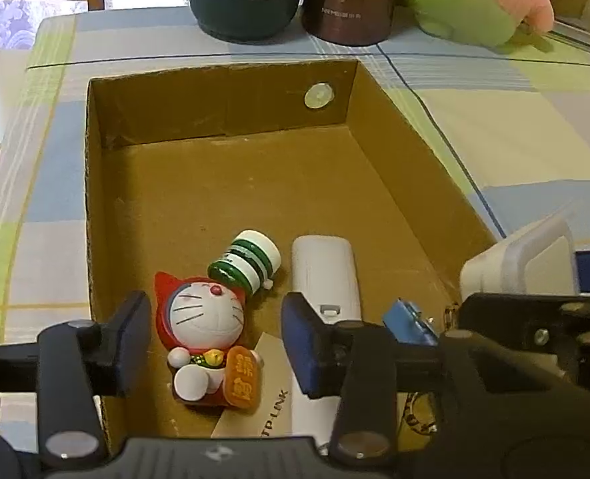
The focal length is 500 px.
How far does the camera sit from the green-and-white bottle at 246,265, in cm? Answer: The green-and-white bottle at 246,265 has a depth from the camera of 27.1 cm.
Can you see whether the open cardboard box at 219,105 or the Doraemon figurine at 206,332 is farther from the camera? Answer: Between the open cardboard box at 219,105 and the Doraemon figurine at 206,332, the one lying at greater depth is the open cardboard box.
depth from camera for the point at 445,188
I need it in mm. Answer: The camera sees the point at 445,188 at a depth of 300 mm.
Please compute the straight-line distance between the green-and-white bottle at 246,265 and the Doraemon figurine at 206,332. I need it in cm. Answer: In the real scene, the green-and-white bottle at 246,265 and the Doraemon figurine at 206,332 are separated by 5.3 cm, point to point.
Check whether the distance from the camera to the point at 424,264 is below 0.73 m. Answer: yes
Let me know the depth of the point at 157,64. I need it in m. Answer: Measured from the camera, the point at 157,64 is 0.452 m away.
